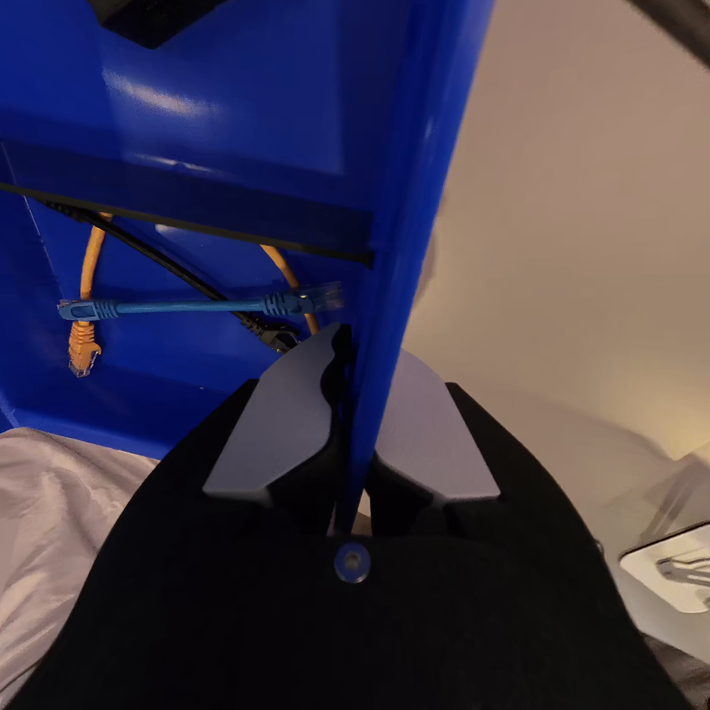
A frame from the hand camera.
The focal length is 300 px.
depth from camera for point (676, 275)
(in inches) 10.7 inches or so.
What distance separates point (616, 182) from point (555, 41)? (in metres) Approximately 0.114 metres.
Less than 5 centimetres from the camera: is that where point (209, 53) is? no
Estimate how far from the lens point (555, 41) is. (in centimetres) The camera is 21.1 centimetres from point (555, 41).
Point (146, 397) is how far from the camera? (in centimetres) 19.3 centimetres.
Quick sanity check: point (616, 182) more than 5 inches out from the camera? yes
